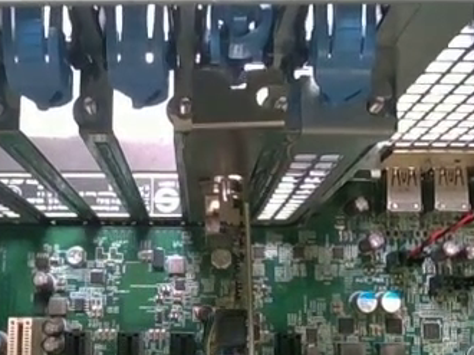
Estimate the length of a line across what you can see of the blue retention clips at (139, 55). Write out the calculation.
Real size ~ 1.2 cm
Edge pixels: (108, 58), (167, 53)
Apparent size = sqrt((167 - 108)**2 + (58 - 53)**2) = 59 px
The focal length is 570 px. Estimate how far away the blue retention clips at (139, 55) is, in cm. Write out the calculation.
Distance from the camera = focal length * real size / apparent size = 570 * 1.2 / 59 = 11.6 cm
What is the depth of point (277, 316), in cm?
22.4
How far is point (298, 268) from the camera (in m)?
0.23
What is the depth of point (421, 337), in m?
0.22
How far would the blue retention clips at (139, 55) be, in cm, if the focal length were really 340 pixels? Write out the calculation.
Distance from the camera = focal length * real size / apparent size = 340 * 1.2 / 59 = 6.9 cm
